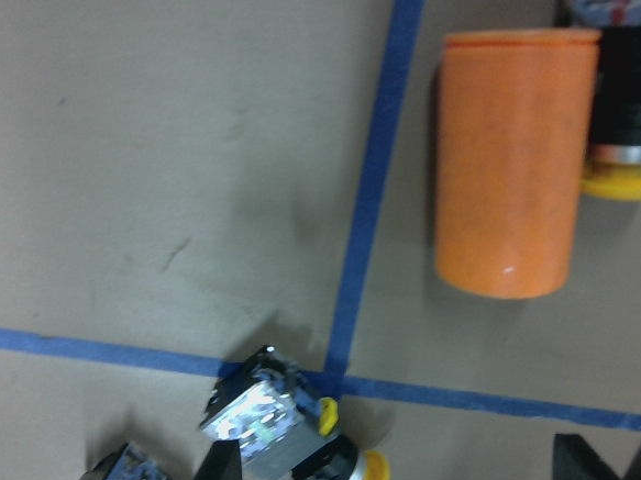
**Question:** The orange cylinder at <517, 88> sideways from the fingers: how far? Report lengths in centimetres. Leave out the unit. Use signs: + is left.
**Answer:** -3.5

